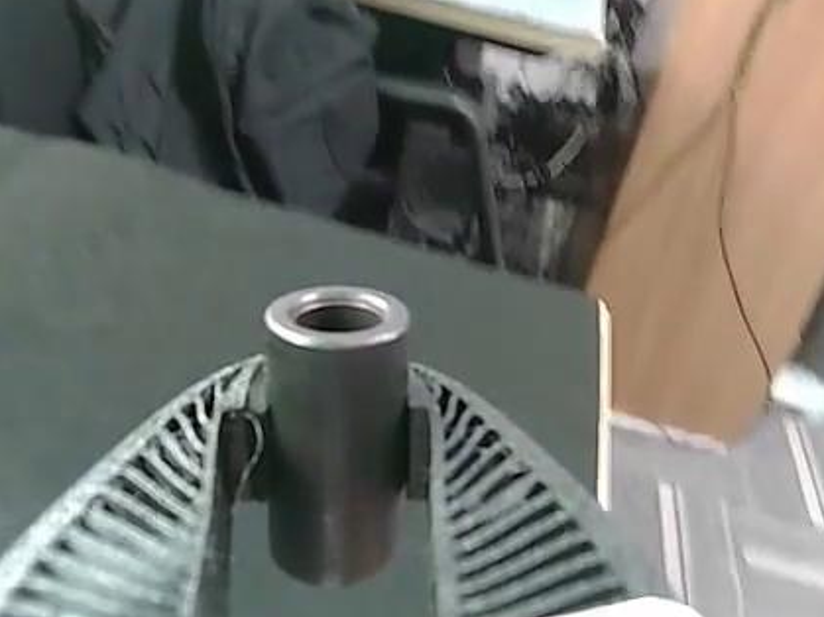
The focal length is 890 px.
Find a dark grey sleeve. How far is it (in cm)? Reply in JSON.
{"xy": [335, 425], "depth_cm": 11.6}
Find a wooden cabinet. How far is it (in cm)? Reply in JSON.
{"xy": [789, 91], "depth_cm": 106.4}
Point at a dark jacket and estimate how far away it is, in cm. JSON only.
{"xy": [229, 12], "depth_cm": 79.1}
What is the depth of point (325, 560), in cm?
12.2
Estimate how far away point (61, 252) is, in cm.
38.3
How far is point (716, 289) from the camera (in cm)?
121.6
